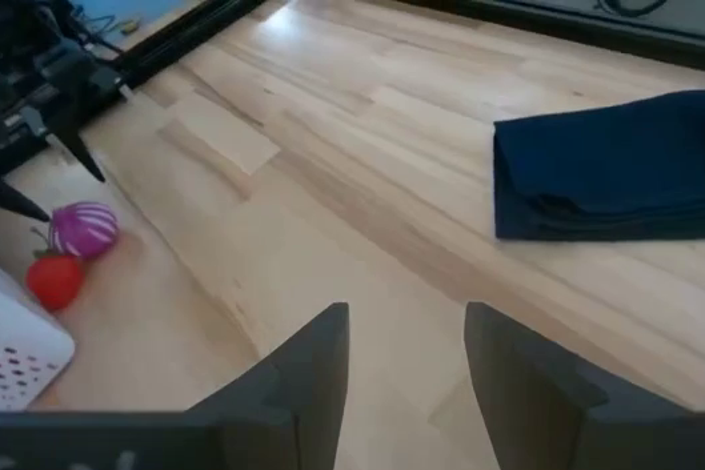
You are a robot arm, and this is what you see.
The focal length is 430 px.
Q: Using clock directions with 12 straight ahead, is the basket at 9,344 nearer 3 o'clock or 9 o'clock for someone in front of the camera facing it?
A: 3 o'clock
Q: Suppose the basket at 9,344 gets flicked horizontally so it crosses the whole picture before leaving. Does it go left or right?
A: Right
